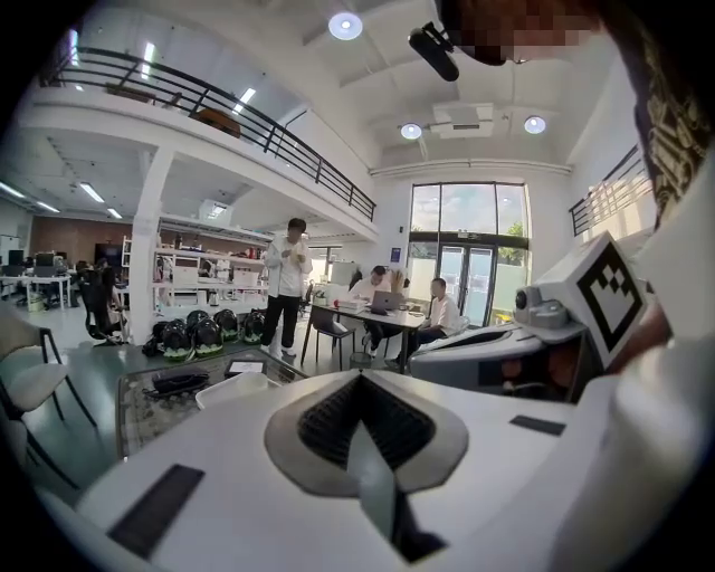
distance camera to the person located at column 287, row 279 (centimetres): 187
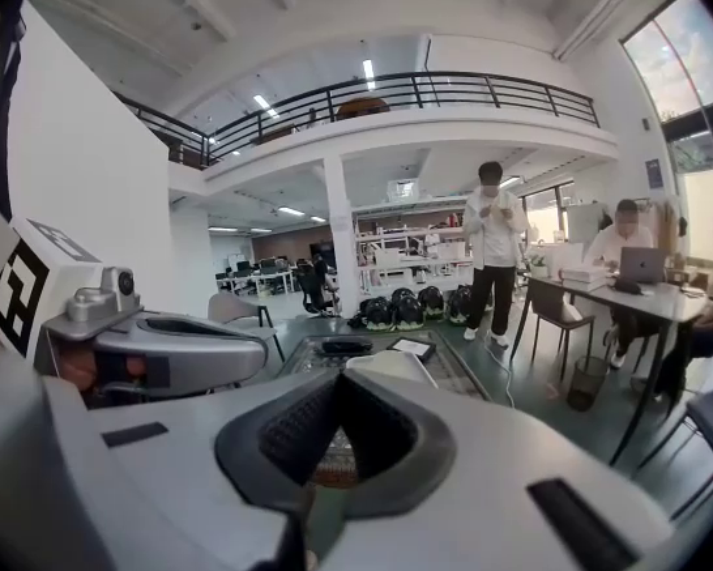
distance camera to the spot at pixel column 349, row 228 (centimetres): 258
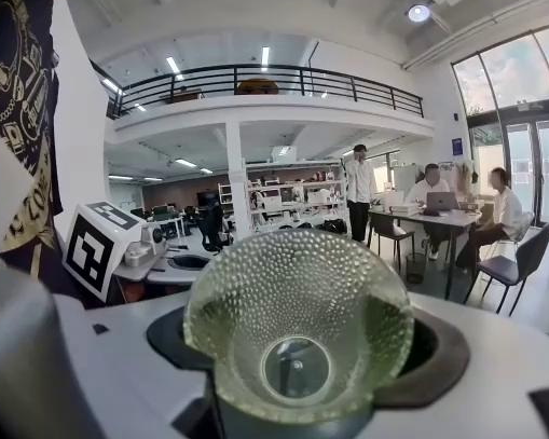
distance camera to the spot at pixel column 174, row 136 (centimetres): 333
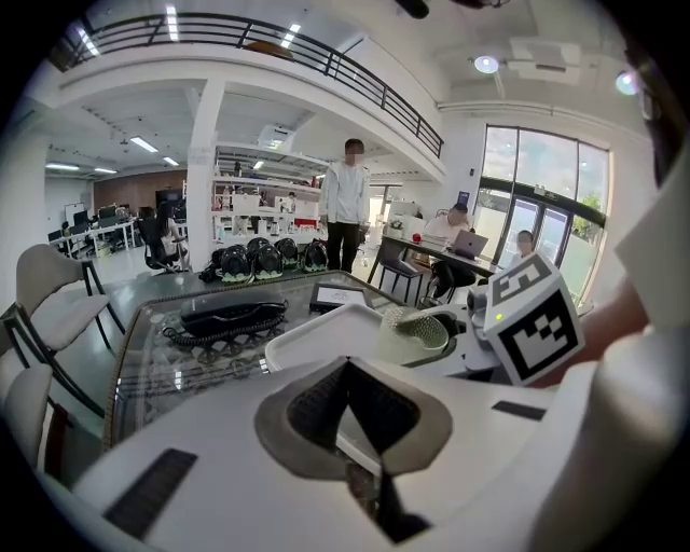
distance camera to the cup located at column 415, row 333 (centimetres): 18
